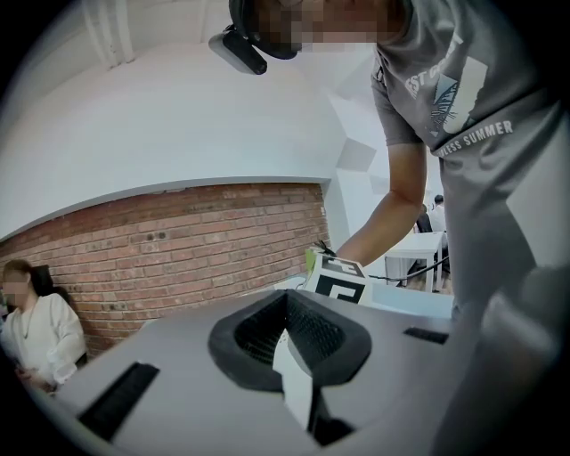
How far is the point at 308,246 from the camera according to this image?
86.0cm

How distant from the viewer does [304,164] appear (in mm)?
748

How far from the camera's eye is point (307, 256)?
66.5 centimetres

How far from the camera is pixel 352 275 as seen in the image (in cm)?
12.4

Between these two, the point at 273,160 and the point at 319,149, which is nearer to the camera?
the point at 273,160

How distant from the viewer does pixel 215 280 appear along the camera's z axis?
0.610 m

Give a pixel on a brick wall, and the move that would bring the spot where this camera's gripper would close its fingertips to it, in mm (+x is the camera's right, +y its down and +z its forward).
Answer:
(177, 240), offset (-532, 14, 445)

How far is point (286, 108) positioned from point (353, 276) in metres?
1.058

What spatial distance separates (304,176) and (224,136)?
1.549 feet

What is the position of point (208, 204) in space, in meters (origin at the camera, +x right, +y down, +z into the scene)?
(-0.391, -0.112, 0.635)

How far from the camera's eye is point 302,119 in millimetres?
785

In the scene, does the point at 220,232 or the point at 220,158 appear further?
the point at 220,232

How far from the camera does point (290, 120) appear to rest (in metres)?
0.744

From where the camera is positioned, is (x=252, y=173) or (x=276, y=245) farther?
(x=276, y=245)

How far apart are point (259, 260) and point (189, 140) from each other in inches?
27.97

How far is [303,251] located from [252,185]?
0.506 m

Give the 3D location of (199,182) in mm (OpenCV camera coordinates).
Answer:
(-395, -205, 550)

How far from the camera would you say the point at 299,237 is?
2.750 feet
